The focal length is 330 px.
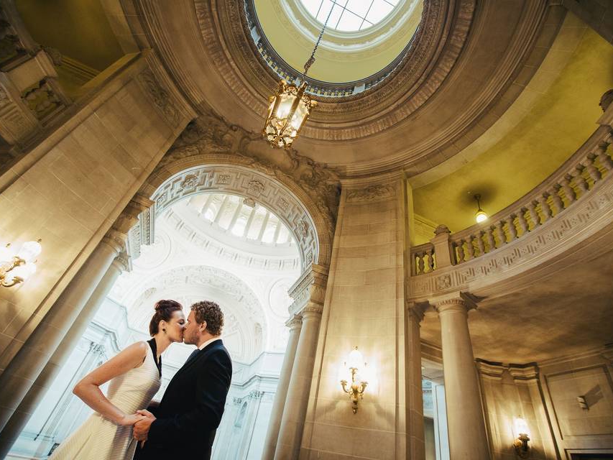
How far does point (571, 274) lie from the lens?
5.14 metres

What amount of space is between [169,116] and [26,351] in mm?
5459

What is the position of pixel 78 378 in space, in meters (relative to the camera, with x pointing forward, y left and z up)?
(13.51, 9.26, -6.04)

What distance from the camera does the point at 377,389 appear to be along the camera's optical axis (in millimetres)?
5686

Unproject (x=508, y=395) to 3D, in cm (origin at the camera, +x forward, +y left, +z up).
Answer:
(787, -490, -402)

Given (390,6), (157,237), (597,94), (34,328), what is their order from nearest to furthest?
(34,328), (597,94), (390,6), (157,237)

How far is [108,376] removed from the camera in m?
2.10

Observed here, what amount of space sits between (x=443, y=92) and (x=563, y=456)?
8.43 meters

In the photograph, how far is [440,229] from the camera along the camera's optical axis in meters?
7.14

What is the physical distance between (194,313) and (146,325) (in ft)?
56.7

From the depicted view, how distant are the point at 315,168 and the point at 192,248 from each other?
9902mm

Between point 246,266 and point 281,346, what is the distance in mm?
4545

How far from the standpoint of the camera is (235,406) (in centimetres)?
1857

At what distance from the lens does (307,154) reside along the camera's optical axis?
382 inches

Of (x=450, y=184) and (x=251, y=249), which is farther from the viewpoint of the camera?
(x=251, y=249)

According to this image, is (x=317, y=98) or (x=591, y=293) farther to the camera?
(x=317, y=98)

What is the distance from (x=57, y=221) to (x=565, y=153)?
433 inches

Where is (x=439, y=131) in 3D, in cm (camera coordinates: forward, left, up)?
(842, -344, 255)

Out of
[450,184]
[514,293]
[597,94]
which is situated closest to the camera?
[514,293]

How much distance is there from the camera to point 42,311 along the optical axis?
16.4 ft

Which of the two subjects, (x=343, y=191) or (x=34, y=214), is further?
(x=343, y=191)

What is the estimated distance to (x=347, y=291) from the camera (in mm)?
7224

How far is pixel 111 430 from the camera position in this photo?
2.05 m
